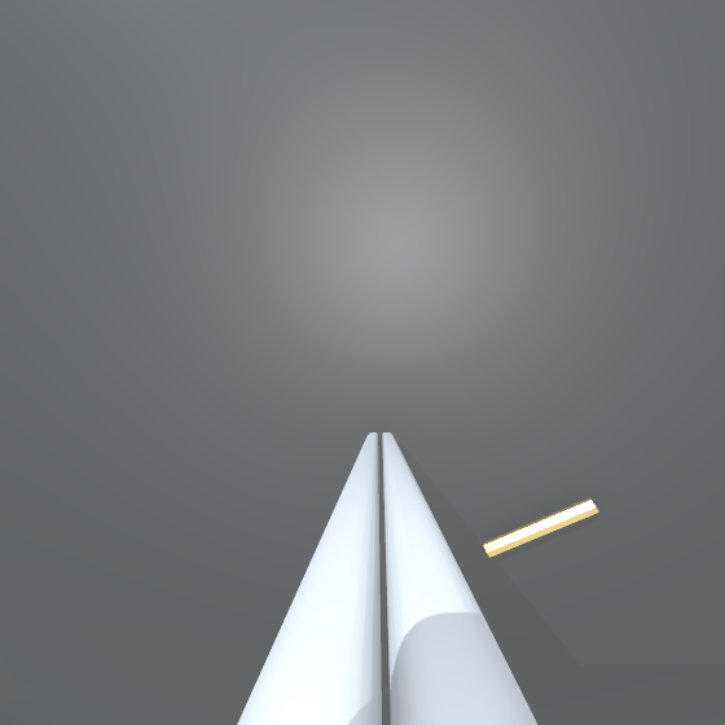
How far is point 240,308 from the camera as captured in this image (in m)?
0.094

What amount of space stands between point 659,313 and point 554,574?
84mm

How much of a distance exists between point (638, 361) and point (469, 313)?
4.4 centimetres

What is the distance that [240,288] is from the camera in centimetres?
9.3

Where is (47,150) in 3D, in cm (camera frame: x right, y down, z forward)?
(-6.6, -4.5, 8.3)

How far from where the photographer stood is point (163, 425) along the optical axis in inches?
4.23

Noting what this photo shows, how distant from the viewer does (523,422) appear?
4.06 inches

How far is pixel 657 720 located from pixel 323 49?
239 mm

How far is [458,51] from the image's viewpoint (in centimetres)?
7.4

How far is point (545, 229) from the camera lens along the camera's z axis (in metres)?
0.085

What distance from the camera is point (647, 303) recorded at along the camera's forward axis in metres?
0.090

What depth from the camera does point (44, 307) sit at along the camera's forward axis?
9.6cm

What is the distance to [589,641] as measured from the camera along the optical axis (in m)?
0.133

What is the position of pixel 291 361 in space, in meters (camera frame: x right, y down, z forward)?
(-0.018, 0.000, 0.099)

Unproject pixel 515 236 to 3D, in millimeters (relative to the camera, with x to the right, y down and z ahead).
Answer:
(33, -28, 86)
